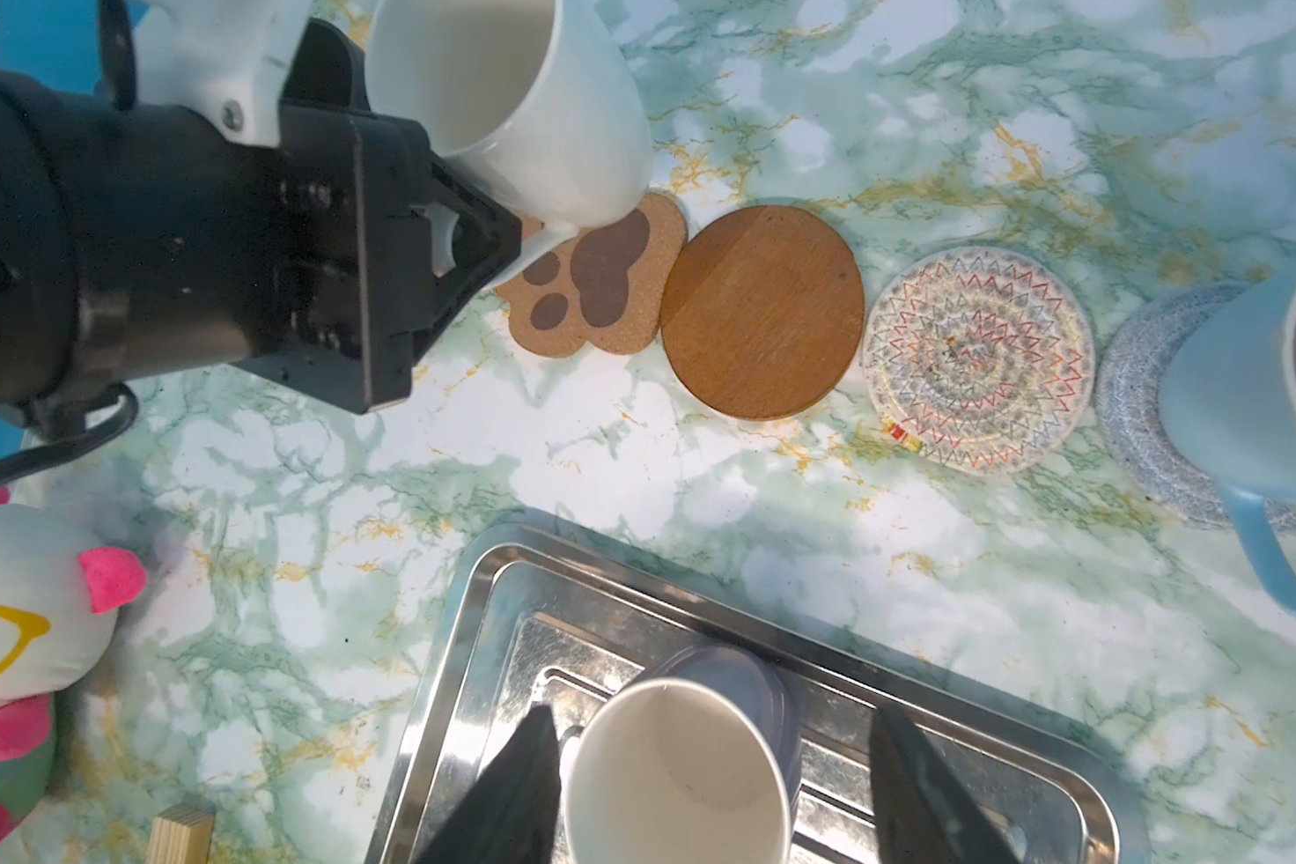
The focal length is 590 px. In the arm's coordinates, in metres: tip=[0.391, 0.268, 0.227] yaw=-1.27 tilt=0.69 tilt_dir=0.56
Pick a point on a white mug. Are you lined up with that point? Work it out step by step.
White mug: pixel (515, 117)
Going straight down, the gripper lands at: (784, 597)
Error right in the picture ≈ -0.072 m
Error up in the picture ≈ 0.151 m
Picture right, in the arm's axes = (cos(yaw), sin(yaw)) = (cos(-1.27), sin(-1.27)) = (0.296, -0.955)
Picture up, in the arm's axes = (-sin(yaw), cos(yaw)) = (0.955, 0.296)
Move = error right × picture right + error up × picture up = -0.072 × (0.296, -0.955) + 0.151 × (0.955, 0.296) = (0.123, 0.113) m
Target = tip + move = (0.391, 0.268) + (0.123, 0.113) = (0.514, 0.381) m
Distance to move = √(0.123² + 0.113²) = 0.167 m
Lined up (within 0.02 m)? 0.167 ≥ 0.02, so no
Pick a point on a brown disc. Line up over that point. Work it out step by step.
Brown disc: pixel (762, 315)
Going straight down, the gripper lands at: (784, 597)
Error right in the picture ≈ -0.008 m
Error up in the picture ≈ 0.136 m
Picture right, in the arm's axes = (cos(yaw), sin(yaw)) = (cos(-1.27), sin(-1.27)) = (0.296, -0.955)
Picture up, in the arm's axes = (-sin(yaw), cos(yaw)) = (0.955, 0.296)
Move = error right × picture right + error up × picture up = -0.008 × (0.296, -0.955) + 0.136 × (0.955, 0.296) = (0.128, 0.048) m
Target = tip + move = (0.391, 0.268) + (0.128, 0.048) = (0.519, 0.316) m
Distance to move = √(0.128² + 0.048²) = 0.137 m
Already lined up (within 0.02 m)? 0.137 ≥ 0.02, so no
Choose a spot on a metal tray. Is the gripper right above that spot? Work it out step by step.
Metal tray: pixel (555, 624)
Going straight down, the gripper lands at: (784, 597)
Error right in the picture ≈ -0.125 m
Error up in the picture ≈ -0.018 m
Picture right, in the arm's axes = (cos(yaw), sin(yaw)) = (cos(-1.27), sin(-1.27)) = (0.296, -0.955)
Picture up, in the arm's axes = (-sin(yaw), cos(yaw)) = (0.955, 0.296)
Move = error right × picture right + error up × picture up = -0.125 × (0.296, -0.955) + (-0.018) × (0.955, 0.296) = (-0.054, 0.114) m
Target = tip + move = (0.391, 0.268) + (-0.054, 0.114) = (0.337, 0.382) m
Distance to move = √((-0.054)² + 0.114²) = 0.126 m
Lined up (within 0.02 m)? 0.126 ≥ 0.02, so no
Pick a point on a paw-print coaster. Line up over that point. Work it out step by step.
Paw-print coaster: pixel (585, 297)
Going straight down, the gripper lands at: (784, 597)
Error right in the picture ≈ -0.112 m
Error up in the picture ≈ 0.155 m
Picture right, in the arm's axes = (cos(yaw), sin(yaw)) = (cos(-1.27), sin(-1.27)) = (0.296, -0.955)
Picture up, in the arm's axes = (-sin(yaw), cos(yaw)) = (0.955, 0.296)
Move = error right × picture right + error up × picture up = -0.112 × (0.296, -0.955) + 0.155 × (0.955, 0.296) = (0.115, 0.153) m
Target = tip + move = (0.391, 0.268) + (0.115, 0.153) = (0.506, 0.421) m
Distance to move = √(0.115² + 0.153²) = 0.191 m
Already lined up (within 0.02 m)? 0.191 ≥ 0.02, so no
